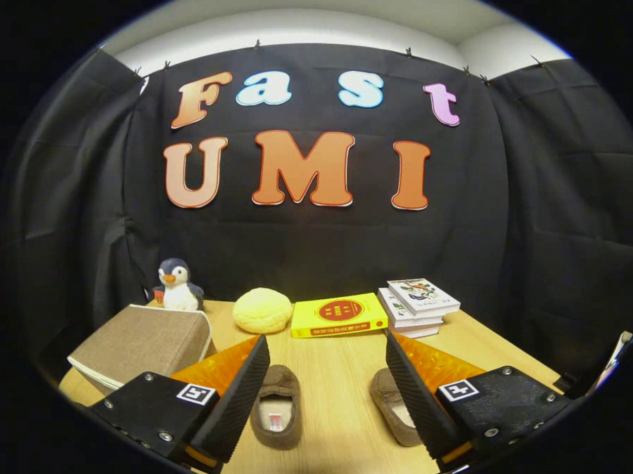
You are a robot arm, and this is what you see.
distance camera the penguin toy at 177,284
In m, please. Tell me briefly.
Depth: 0.600 meters.
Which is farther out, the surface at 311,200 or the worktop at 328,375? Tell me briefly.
Probably the surface at 311,200.
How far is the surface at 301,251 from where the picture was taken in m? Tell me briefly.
0.867 meters or so.
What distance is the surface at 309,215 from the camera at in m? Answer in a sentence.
The depth is 0.848 meters.
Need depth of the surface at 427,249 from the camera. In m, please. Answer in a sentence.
The camera is 0.882 meters from the surface at 427,249.
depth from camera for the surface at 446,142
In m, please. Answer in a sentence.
I'd say 0.825 meters.
